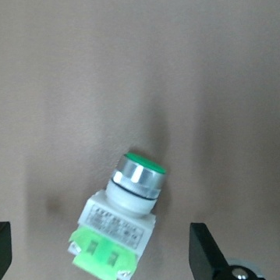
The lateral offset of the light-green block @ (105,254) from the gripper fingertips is 0.3 centimeters to the right.
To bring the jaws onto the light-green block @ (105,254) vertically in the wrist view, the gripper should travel 0.7 centimeters down.
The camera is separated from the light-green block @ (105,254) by 15.3 centimeters.
